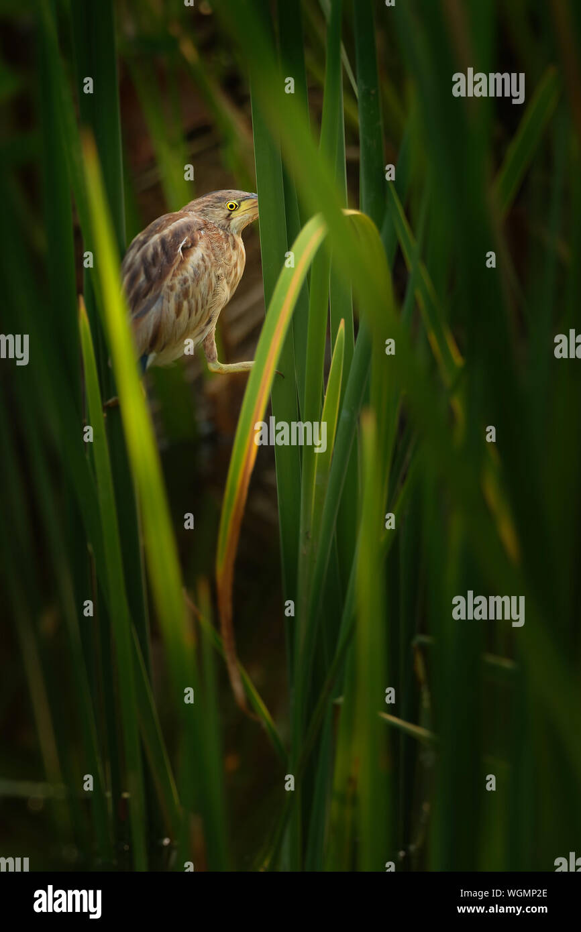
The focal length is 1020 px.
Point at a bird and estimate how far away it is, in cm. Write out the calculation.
Position in the image: (186, 277)
Opposite edges: (143, 372), (220, 191)
Size in pixels = √((220 - 143)² + (372 - 191)²) = 197 px
Real size ≈ 20.0 cm
Depth = focal length × real size / size in pixels = 1020 × 20.0 / 197 = 103.6 cm
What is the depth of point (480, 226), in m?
0.684
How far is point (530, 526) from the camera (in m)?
0.703
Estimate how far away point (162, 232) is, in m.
1.029
